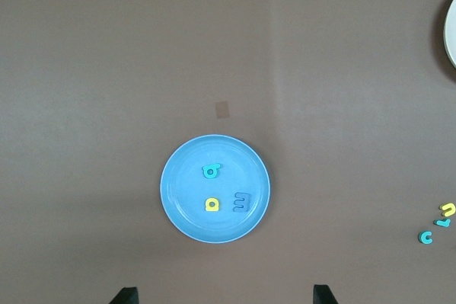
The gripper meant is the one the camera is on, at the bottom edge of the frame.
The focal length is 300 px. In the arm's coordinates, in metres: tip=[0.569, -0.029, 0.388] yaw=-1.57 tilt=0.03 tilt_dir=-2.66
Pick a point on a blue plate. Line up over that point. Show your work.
Blue plate: pixel (215, 186)
Going straight down, the gripper lands at: (237, 188)
Gap right in the picture ~ -0.041 m
Gap up in the picture ~ 0.006 m
Picture right, in the arm's axes = (cos(yaw), sin(yaw)) = (cos(-1.57), sin(-1.57)) = (0.001, -1.000)
Picture up, in the arm's axes = (-sin(yaw), cos(yaw)) = (1.000, 0.001)
Move = gap right * picture right + gap up * picture up = -0.041 * (0.001, -1.000) + 0.006 * (1.000, 0.001) = (0.006, 0.041) m
New position = tip + move = (0.569, -0.029) + (0.006, 0.041) = (0.575, 0.012) m
Distance to move = sqrt(0.006**2 + 0.041**2) = 0.041 m
Lined up already (within 0.02 m)? 0.041 >= 0.02, so no
